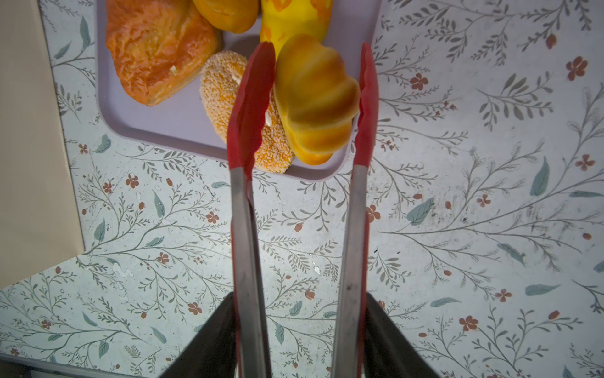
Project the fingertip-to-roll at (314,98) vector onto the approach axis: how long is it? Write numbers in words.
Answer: Nine centimetres.
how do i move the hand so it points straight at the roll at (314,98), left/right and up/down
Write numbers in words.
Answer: Right one centimetre, up seven centimetres.
